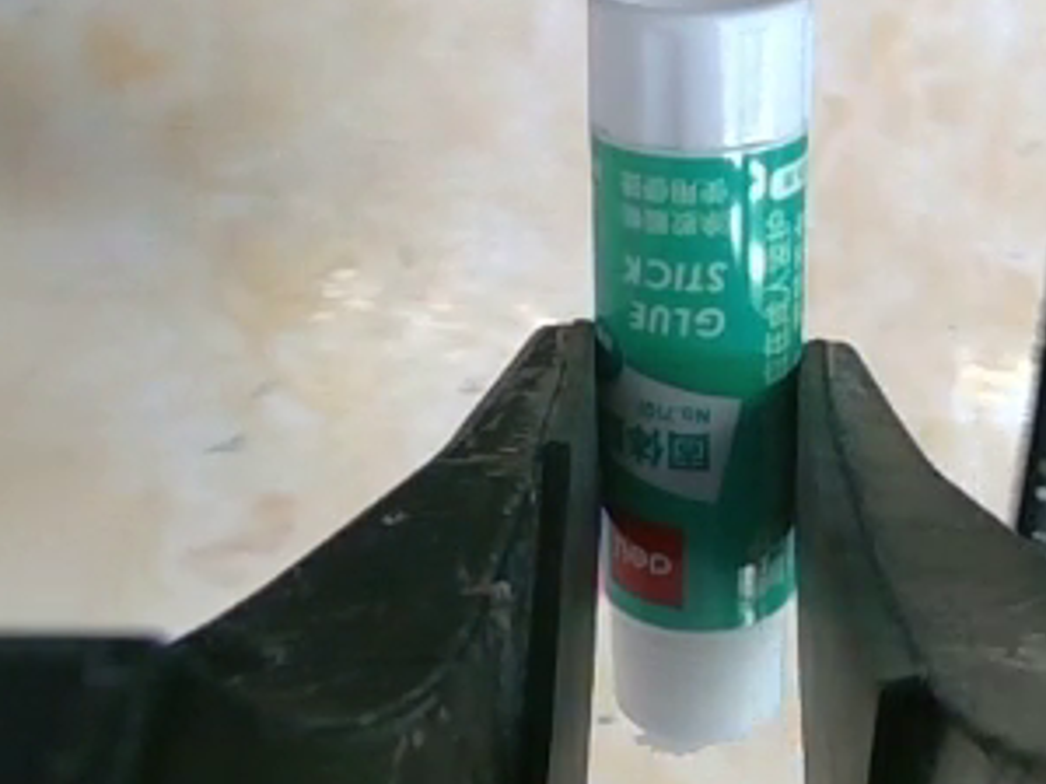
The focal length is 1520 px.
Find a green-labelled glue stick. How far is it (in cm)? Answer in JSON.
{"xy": [694, 29], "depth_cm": 12.4}
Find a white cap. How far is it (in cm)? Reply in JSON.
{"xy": [694, 673], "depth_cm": 14.4}
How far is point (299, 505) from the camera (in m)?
0.281
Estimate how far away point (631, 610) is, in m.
0.144
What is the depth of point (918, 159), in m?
0.336
